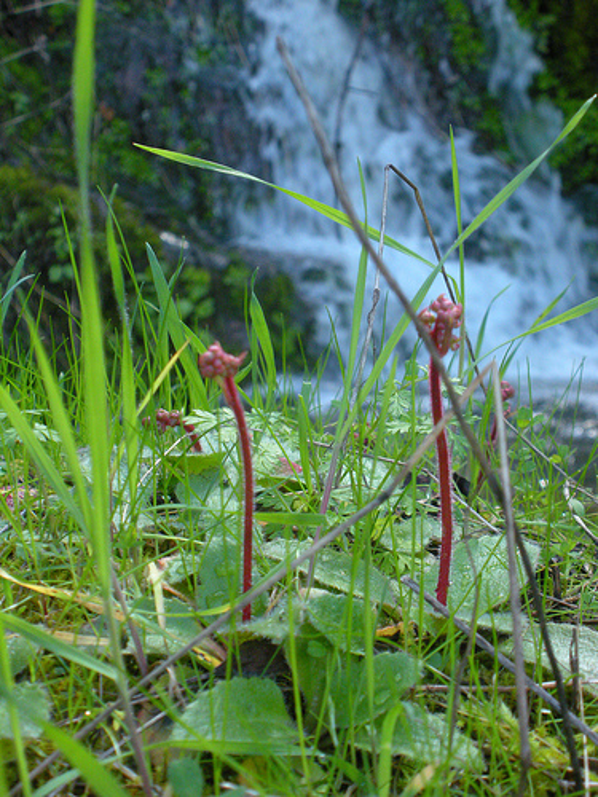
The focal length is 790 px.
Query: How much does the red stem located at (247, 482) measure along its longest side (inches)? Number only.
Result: 3.2
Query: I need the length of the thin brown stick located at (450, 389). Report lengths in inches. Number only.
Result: 8.5
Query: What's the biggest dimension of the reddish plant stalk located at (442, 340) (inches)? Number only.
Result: 4.2
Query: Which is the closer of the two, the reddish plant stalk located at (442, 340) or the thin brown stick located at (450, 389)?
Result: thin brown stick
